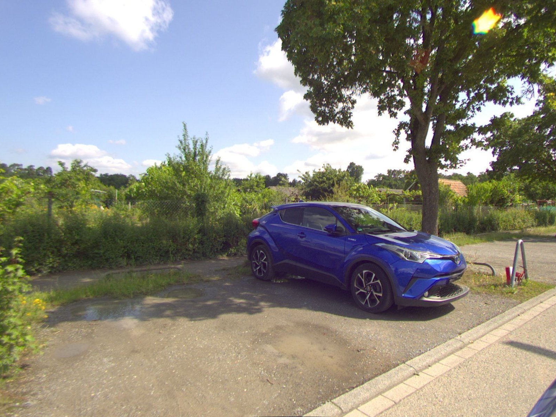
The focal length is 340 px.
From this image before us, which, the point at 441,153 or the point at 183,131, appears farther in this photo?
the point at 183,131

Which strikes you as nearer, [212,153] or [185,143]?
[185,143]

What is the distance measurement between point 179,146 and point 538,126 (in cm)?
1703

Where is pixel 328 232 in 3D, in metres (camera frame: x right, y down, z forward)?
(0.82, 0.38, 5.53)

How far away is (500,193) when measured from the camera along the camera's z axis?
23.0 metres

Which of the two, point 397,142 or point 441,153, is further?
point 397,142

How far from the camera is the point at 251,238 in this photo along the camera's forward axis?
7.11 m

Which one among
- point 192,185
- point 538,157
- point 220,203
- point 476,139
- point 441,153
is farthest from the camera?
point 538,157

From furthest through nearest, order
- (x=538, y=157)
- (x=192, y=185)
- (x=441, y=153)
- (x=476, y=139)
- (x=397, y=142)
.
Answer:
(x=538, y=157) > (x=192, y=185) > (x=397, y=142) > (x=441, y=153) > (x=476, y=139)

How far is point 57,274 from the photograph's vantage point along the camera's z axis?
23.5 feet

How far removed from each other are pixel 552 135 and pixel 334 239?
15780 millimetres

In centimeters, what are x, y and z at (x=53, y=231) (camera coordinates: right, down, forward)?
(-479, 46, 761)

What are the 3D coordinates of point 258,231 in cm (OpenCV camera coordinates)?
(-40, 45, 700)

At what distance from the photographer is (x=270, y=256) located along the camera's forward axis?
21.7 feet

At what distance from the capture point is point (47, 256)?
7108mm

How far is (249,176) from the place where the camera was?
38613mm

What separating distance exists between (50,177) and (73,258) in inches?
627

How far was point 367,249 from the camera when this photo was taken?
4.88 m

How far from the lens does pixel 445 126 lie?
813cm

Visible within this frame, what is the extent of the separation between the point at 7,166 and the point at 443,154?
9885 millimetres

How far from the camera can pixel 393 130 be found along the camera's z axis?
25.6ft

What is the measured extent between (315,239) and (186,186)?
7966 mm

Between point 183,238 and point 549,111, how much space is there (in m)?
18.2
